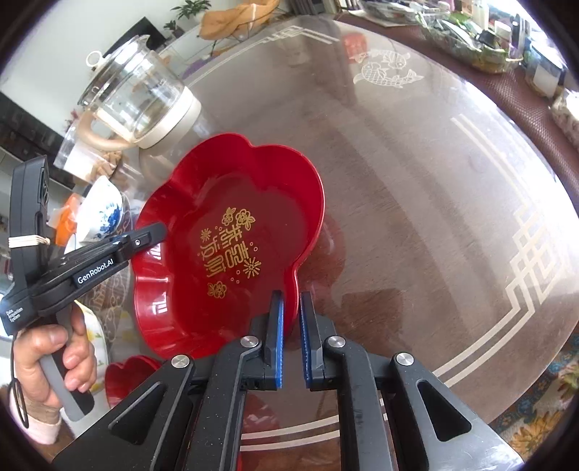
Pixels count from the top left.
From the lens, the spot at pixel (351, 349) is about 2.6 in away.
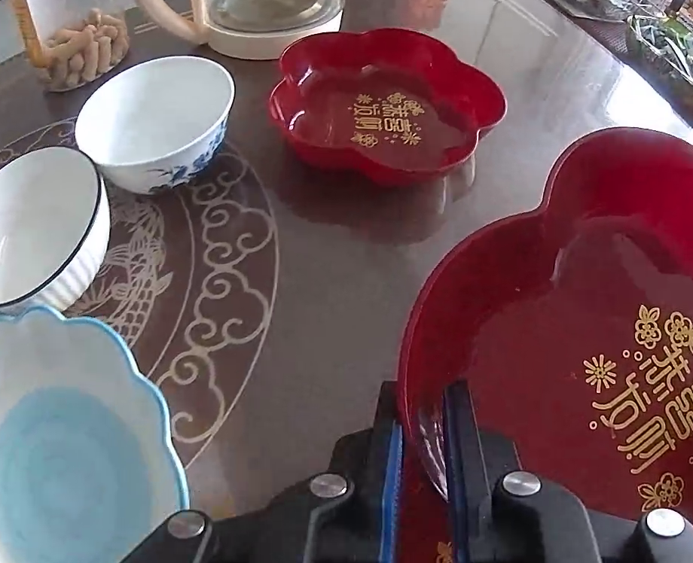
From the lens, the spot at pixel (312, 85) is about 14.1 in away.
